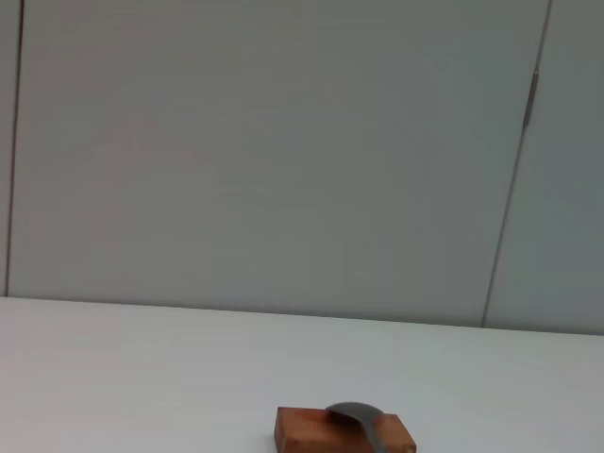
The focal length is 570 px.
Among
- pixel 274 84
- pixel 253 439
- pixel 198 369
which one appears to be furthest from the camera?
pixel 274 84

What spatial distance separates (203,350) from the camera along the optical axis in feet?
1.234

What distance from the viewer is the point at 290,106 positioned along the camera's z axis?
1.434 ft

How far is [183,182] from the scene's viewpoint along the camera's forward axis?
43.5 centimetres

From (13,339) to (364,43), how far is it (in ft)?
1.040

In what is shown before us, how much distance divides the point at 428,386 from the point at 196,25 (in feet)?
0.960

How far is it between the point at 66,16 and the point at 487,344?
0.397 meters

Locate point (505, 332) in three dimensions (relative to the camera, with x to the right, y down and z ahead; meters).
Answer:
(0.185, 0.092, 0.512)

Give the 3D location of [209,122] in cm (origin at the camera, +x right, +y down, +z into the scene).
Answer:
(-6.4, -7.9, 42.8)

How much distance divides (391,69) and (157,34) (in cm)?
17.6

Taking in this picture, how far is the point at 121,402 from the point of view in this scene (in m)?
0.295

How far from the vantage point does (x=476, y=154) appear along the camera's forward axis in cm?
47.9

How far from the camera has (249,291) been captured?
46.6 centimetres

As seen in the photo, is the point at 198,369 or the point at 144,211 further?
the point at 144,211

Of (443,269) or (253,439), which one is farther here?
(443,269)

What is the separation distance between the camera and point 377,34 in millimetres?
439

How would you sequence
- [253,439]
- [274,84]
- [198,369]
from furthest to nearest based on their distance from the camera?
[274,84] > [198,369] > [253,439]

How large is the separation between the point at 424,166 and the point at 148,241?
22.8 centimetres

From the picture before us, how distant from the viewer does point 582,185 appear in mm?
507

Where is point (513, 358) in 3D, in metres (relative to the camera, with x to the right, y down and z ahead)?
(0.168, 0.100, 0.447)

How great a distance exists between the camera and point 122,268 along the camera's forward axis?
441 mm

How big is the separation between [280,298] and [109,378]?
181 millimetres
